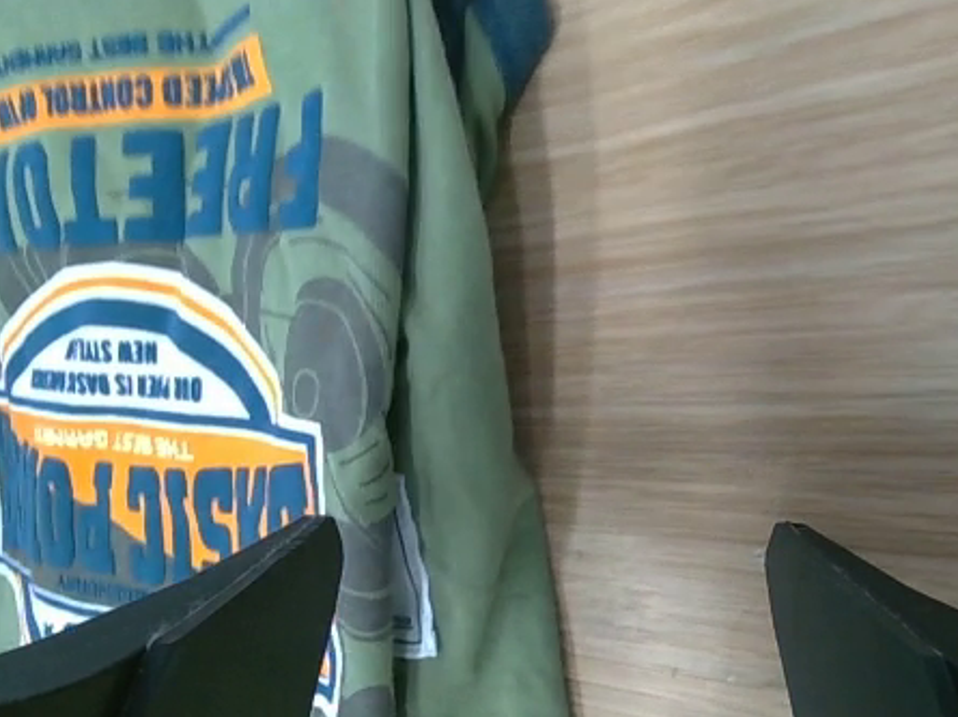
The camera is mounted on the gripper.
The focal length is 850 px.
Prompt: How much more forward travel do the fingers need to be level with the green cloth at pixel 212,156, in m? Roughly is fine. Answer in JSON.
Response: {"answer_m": 0.09}

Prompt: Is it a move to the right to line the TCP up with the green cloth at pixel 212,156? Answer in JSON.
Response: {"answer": false}

